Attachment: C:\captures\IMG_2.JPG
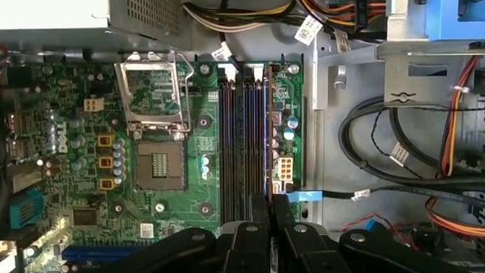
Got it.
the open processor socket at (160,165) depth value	27.9cm
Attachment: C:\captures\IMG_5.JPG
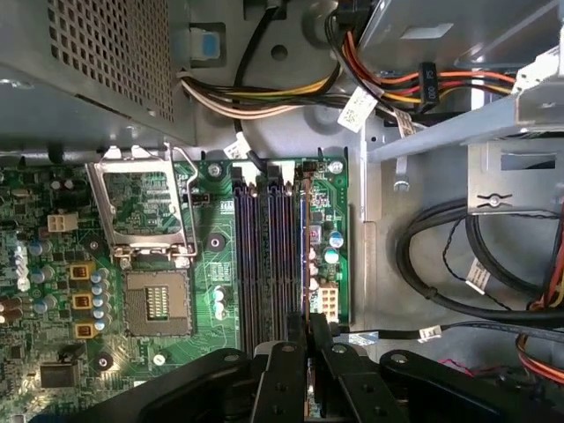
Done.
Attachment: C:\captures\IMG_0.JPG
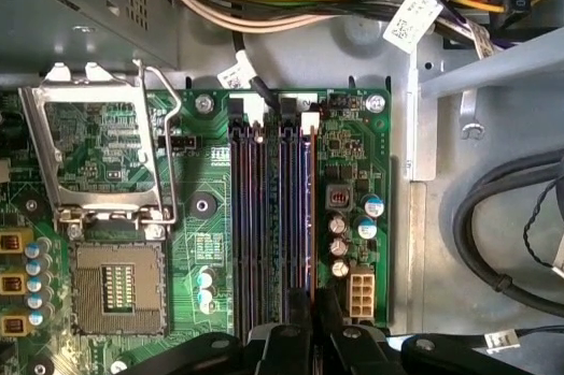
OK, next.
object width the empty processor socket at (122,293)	3.9cm
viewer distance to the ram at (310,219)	16.5cm
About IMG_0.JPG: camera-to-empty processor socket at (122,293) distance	18.7cm
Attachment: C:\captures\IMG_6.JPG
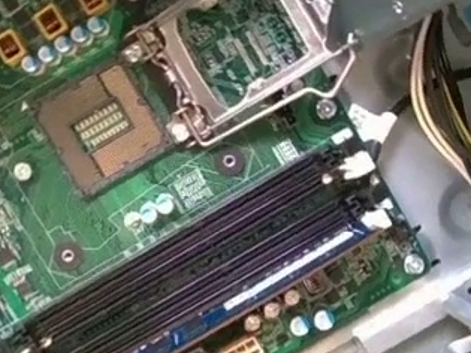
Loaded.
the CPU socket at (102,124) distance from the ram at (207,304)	8.2cm
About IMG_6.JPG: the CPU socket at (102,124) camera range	23.5cm
